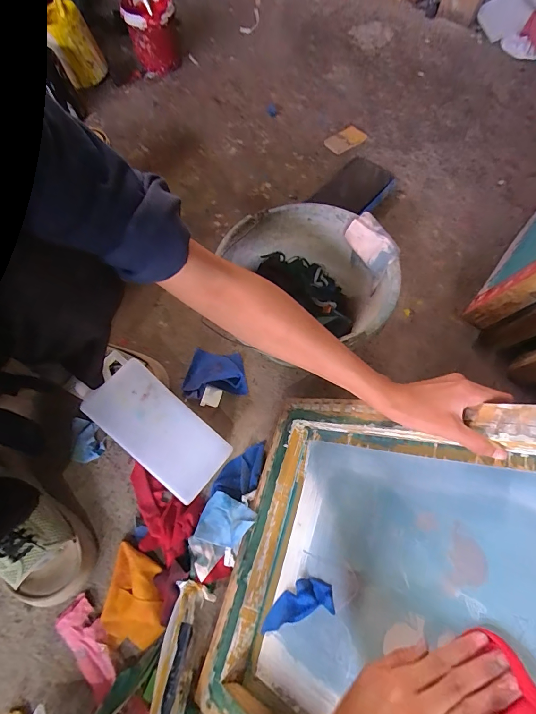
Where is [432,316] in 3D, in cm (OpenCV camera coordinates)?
(28.4, -7.1, 62.1)

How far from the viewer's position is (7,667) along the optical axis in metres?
0.458

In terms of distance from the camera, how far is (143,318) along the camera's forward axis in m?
0.638

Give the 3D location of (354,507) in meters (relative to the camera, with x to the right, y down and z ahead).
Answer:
(0.102, 0.178, 0.429)

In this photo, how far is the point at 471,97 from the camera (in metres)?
0.852

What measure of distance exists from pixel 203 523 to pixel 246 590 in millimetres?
99

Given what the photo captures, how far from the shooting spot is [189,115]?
0.856m

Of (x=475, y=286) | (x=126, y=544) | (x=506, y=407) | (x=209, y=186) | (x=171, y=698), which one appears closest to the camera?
(x=506, y=407)

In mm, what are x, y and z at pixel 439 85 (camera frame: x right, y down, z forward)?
(424, -671, 869)

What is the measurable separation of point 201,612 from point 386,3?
153.8cm

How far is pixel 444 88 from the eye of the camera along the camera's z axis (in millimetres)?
871

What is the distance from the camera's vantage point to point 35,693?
0.449 meters

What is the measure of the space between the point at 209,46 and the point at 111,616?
51.81 inches

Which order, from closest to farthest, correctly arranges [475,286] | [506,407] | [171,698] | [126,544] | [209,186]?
[506,407]
[171,698]
[126,544]
[475,286]
[209,186]

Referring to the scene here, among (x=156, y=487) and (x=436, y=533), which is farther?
(x=156, y=487)

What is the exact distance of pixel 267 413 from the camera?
0.572 m

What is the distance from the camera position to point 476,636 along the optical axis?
301mm

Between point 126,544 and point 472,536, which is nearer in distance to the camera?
point 472,536

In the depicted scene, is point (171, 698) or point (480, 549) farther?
point (171, 698)

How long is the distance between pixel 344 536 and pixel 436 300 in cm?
43.2

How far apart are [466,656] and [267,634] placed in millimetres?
226

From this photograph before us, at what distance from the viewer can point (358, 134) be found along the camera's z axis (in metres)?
0.788

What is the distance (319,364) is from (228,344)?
0.277 meters
